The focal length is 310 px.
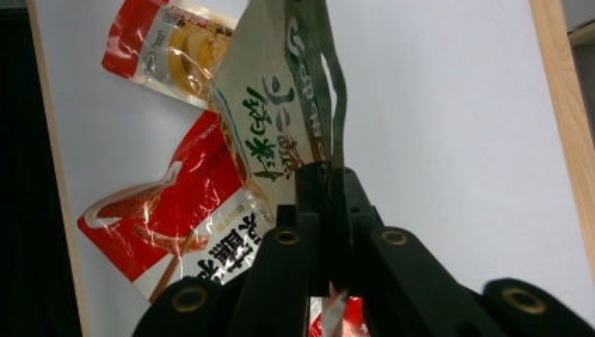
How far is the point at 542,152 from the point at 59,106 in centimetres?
47.1

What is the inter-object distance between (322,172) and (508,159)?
323mm

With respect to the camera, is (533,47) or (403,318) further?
(533,47)

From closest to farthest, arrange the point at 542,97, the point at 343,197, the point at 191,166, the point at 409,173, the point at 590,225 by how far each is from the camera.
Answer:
the point at 343,197 < the point at 191,166 < the point at 409,173 < the point at 542,97 < the point at 590,225

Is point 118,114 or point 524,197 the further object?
point 524,197

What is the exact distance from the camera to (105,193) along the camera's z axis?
0.22 meters

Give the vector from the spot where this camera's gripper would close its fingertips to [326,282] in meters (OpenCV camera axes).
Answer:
(-0.001, 0.024, -0.031)

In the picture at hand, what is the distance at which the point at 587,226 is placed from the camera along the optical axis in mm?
379

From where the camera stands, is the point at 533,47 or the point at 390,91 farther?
the point at 533,47

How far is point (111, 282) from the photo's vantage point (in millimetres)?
218

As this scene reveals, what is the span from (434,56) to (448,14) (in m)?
0.06

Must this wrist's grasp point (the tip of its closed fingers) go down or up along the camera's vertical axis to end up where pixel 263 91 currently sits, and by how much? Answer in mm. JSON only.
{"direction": "up", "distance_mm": 37}

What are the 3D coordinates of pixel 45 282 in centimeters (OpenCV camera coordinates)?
(-20.2, 9.2, 24.3)

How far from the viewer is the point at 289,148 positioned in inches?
4.79

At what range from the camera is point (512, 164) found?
332mm

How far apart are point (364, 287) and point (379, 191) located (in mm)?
217

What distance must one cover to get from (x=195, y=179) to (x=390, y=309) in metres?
0.18

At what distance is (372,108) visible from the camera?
11.45 inches

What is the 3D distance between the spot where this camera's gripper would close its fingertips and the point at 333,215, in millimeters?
29

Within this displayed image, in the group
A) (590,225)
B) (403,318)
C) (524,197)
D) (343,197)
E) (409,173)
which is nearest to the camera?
(403,318)

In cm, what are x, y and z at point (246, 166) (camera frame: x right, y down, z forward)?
(-2.9, -0.1, 17.5)

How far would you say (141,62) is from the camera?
0.703ft

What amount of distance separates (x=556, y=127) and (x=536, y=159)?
52 mm

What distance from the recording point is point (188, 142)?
233 millimetres

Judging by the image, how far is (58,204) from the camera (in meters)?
0.26

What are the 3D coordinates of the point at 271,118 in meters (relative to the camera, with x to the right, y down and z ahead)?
(-0.010, -0.020, 0.126)

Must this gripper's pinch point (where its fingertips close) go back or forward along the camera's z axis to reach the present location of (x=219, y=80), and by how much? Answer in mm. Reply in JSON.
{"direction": "forward", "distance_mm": 51}
